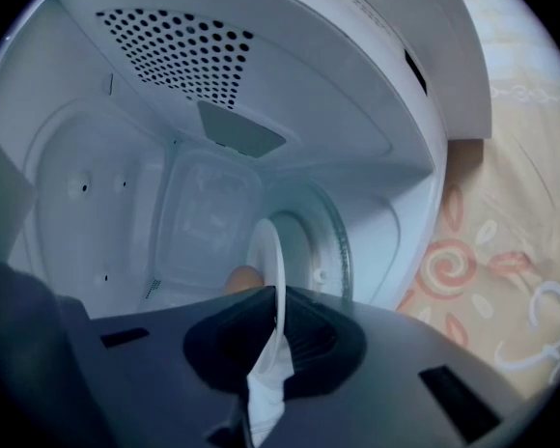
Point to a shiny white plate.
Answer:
(276, 262)

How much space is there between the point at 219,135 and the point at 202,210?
15.0 centimetres

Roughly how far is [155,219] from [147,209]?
32mm

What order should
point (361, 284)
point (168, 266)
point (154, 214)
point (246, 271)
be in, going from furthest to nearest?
point (168, 266) > point (154, 214) > point (246, 271) > point (361, 284)

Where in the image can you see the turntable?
(344, 247)

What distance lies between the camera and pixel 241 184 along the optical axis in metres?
0.257

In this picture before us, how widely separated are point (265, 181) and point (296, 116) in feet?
0.628

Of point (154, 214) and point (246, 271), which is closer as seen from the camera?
point (246, 271)

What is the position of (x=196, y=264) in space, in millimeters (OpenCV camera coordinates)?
(-164, 81, 262)

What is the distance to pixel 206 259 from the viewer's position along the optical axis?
26.7 cm

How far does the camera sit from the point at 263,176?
254 mm

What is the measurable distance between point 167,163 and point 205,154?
0.208 ft

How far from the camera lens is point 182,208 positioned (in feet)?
0.746

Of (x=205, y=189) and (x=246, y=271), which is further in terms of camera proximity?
(x=205, y=189)

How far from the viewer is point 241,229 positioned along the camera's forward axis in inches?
11.02

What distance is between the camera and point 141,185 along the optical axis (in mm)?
149

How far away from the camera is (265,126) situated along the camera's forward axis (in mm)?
90

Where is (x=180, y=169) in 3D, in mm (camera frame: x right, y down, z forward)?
(-168, -91, 207)

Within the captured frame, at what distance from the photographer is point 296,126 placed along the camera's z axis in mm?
80
